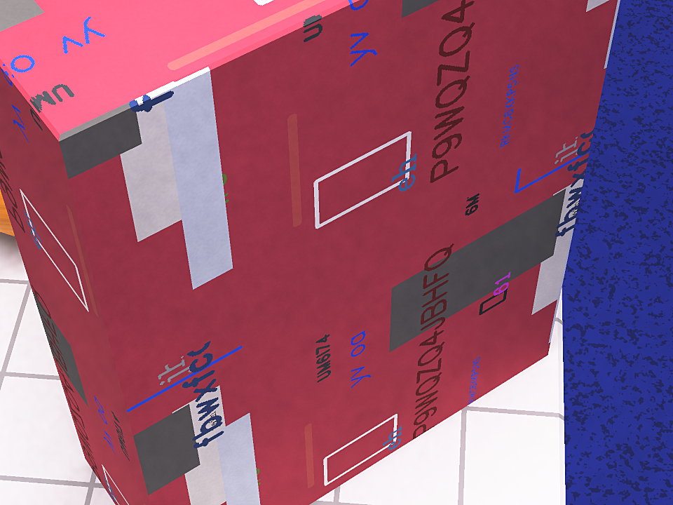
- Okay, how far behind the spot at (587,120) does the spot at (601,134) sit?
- 144.9 cm
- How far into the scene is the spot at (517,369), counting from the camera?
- 45.4 cm
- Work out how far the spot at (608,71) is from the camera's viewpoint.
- 189.6 cm
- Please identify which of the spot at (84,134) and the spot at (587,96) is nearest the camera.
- The spot at (84,134)
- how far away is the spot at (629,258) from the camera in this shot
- 167.9 cm
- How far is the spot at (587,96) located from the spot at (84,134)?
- 15.9 cm
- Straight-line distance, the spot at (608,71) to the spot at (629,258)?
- 34.7 cm
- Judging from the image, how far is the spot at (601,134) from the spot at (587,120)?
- 148.5 cm
